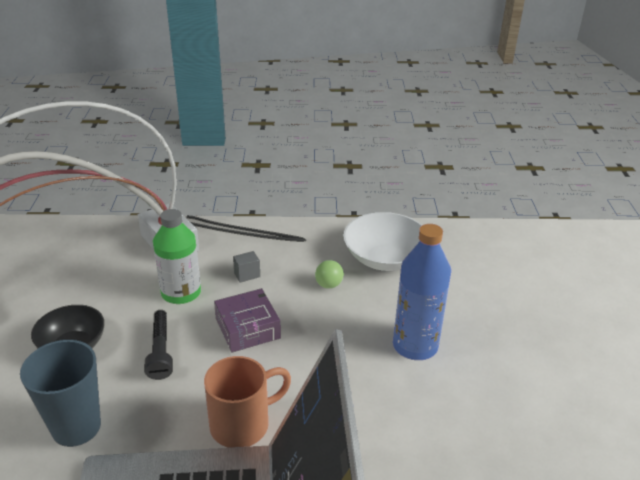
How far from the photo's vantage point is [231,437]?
834mm

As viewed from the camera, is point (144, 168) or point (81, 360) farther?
point (144, 168)

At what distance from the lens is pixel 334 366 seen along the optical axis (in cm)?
70.3

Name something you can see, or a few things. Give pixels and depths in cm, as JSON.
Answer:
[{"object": "bottle", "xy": [422, 296], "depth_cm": 90.2}, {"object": "bowl", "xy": [69, 325], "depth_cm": 100.2}]

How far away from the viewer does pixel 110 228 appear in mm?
1215

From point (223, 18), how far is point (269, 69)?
13.42 inches

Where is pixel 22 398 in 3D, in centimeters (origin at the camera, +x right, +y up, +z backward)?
(-38.9, -20.7, -90.3)

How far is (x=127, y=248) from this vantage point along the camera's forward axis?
1.17 m

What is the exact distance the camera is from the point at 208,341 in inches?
39.13

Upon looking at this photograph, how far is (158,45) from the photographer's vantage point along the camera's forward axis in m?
3.53

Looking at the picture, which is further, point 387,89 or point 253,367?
point 387,89

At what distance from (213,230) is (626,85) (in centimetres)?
298.5

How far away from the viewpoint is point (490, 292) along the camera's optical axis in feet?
3.59

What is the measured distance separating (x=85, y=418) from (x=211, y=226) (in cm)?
46.7

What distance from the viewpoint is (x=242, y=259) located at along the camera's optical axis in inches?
42.97

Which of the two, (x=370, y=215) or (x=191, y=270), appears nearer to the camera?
(x=191, y=270)

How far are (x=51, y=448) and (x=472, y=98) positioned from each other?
2.89m

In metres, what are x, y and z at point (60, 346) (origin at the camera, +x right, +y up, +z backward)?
(-0.314, -0.129, -0.836)
